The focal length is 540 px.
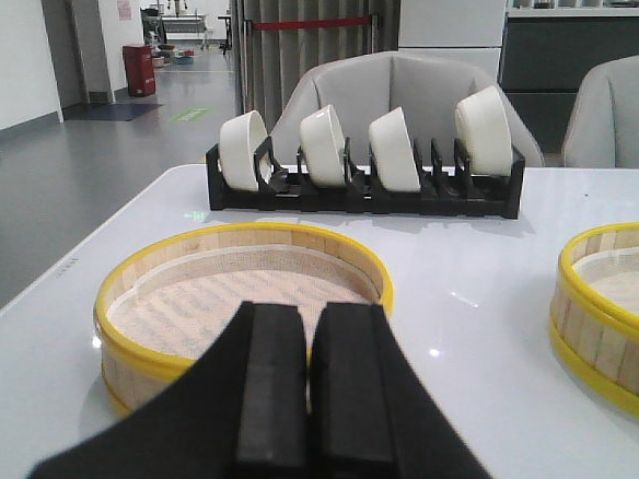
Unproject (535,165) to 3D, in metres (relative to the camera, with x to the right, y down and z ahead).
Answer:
(0.359, -0.123, 0.899)

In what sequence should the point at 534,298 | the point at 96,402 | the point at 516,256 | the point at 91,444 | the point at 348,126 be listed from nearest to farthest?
the point at 91,444
the point at 96,402
the point at 534,298
the point at 516,256
the point at 348,126

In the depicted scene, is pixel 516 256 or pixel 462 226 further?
pixel 462 226

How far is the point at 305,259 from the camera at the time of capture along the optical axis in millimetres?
503

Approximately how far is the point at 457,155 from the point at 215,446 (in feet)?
2.361

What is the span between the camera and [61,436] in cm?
35.1

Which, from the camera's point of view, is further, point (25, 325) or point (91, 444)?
point (25, 325)

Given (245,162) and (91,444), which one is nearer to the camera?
(91,444)

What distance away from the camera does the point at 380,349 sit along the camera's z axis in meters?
0.099

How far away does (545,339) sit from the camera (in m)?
0.446

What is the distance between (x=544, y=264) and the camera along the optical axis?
1.875ft

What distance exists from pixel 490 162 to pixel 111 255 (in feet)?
1.525

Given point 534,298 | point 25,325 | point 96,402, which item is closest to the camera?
point 96,402

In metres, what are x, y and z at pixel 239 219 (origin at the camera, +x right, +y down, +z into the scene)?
(-0.105, -0.026, 0.695)

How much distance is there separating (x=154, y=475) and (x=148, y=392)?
285mm

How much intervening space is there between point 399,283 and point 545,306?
132 millimetres

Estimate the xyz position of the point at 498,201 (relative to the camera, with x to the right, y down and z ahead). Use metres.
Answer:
(0.225, -0.048, 0.681)

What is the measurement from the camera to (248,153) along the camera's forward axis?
0.686 metres

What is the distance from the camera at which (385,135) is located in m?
0.671

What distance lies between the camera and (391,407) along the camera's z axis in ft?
0.272

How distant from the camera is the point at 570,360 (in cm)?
40.6

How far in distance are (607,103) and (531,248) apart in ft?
1.793

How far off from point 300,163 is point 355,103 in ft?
1.033
